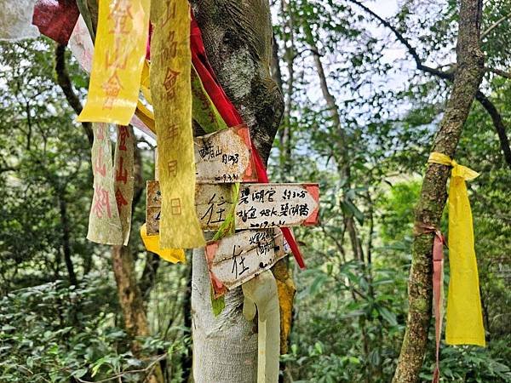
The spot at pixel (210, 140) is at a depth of 1.02 meters.
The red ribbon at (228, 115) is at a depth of 1.04 meters.
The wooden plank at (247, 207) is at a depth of 1.06 meters.
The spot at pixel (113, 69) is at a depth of 0.92 meters.
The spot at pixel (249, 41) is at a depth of 1.12 meters.
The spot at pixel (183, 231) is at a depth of 0.92 meters.
